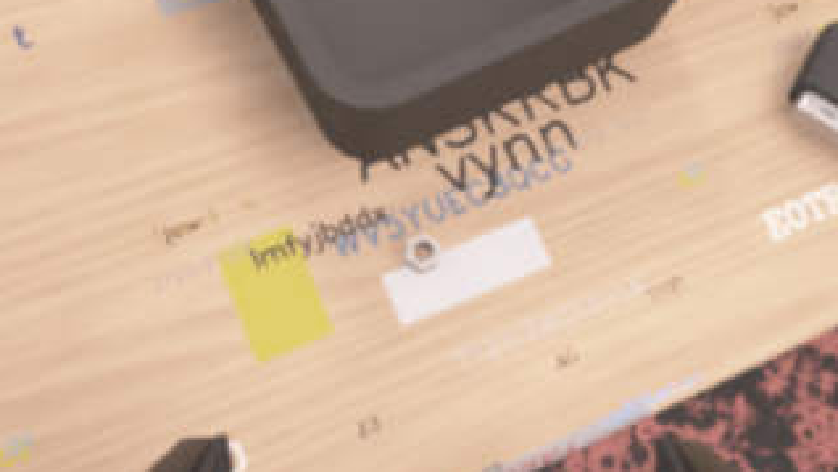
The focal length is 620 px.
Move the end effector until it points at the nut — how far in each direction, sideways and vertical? Left by 0.6 centimetres, up by 0.8 centimetres
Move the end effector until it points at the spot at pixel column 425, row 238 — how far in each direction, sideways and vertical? Left by 0.5 centimetres, up by 1.5 centimetres
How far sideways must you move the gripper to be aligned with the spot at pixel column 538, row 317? Right by 2.8 centimetres
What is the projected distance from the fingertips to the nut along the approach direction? 7.1 centimetres
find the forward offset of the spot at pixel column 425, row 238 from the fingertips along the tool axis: 7.6 centimetres
